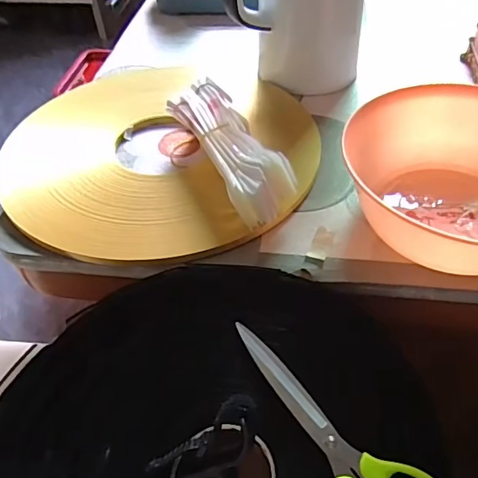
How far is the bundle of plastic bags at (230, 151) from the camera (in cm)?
53.8
